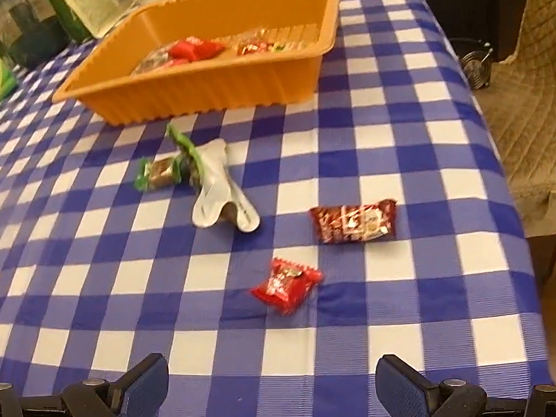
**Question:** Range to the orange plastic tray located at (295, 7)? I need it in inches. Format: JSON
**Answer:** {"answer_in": 16.3}

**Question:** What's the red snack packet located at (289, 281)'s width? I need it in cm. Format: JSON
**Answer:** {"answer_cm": 2.4}

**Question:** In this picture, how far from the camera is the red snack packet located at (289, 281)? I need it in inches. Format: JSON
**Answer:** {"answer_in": 9.0}

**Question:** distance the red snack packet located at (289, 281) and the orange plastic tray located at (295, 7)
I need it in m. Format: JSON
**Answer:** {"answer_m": 0.352}

